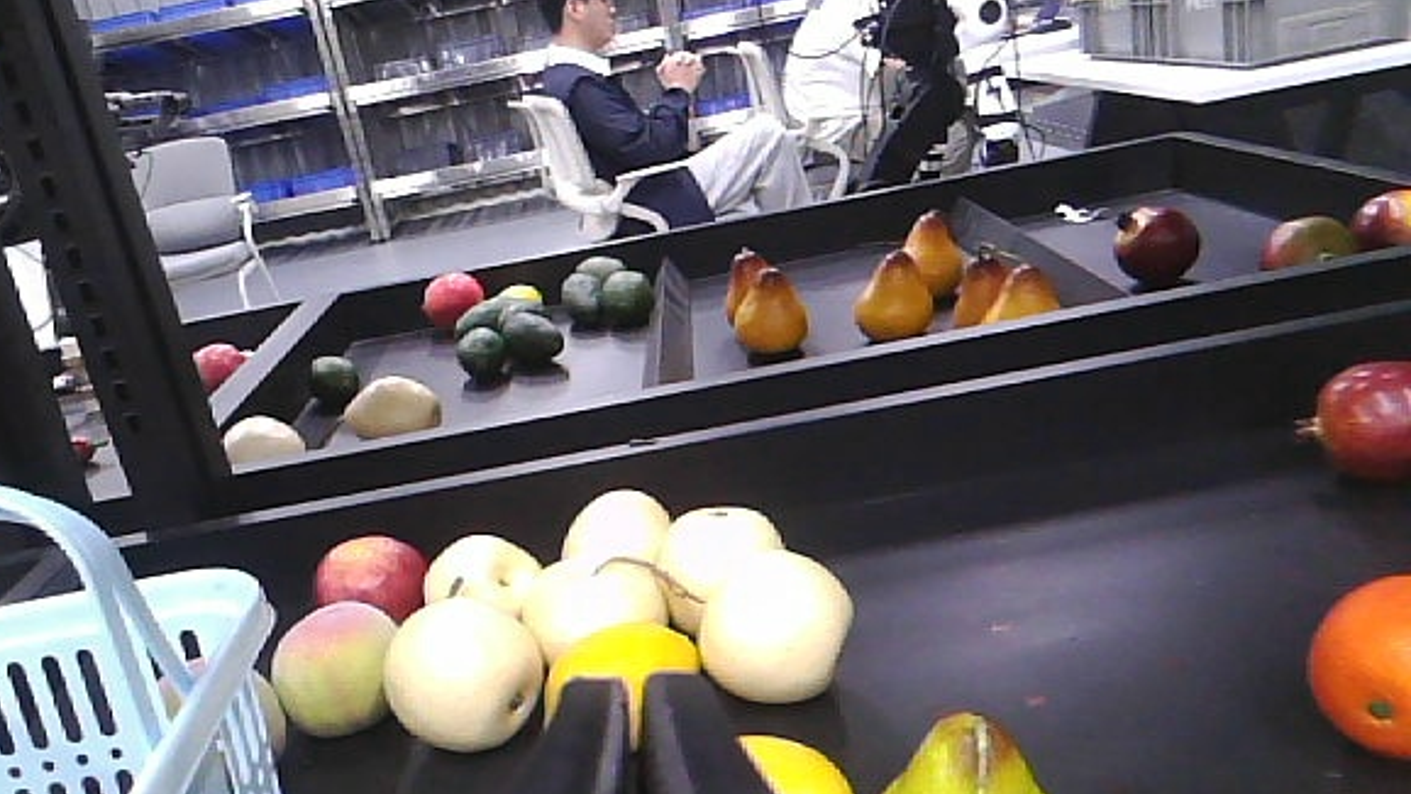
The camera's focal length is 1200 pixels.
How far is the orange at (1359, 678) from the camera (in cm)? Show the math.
True size ~ 6.6 cm
Edges: (1359, 587), (1359, 743)
Size in pixels = 743 - 587 = 156 px
Distance = focal length * true size / size in pixels = 1200 * 6.6 / 156 = 50.8 cm
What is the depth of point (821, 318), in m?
1.343
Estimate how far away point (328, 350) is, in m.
1.533
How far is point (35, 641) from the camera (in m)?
0.572
